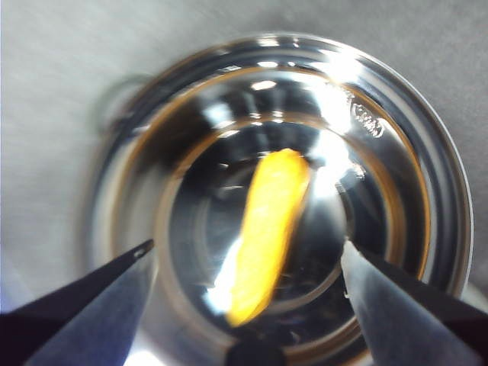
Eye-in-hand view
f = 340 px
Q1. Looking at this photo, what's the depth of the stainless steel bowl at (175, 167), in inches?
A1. 11.1 in

